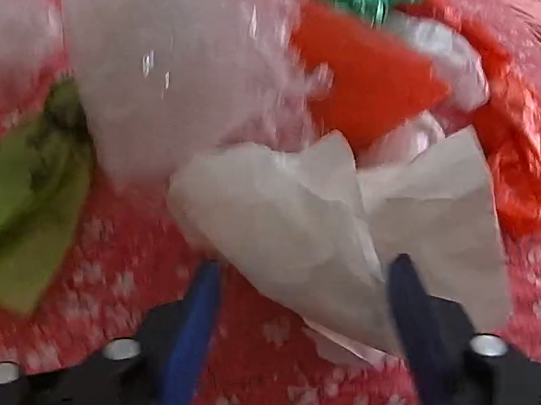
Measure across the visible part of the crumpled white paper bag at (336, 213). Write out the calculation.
True size ≈ 5.8 cm
Endpoints: (328, 135), (351, 341)
Apparent size = √((351 − 328)² + (341 − 135)²) = 207 px
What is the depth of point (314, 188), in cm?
10.5
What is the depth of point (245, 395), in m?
0.125
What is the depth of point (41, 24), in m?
0.175
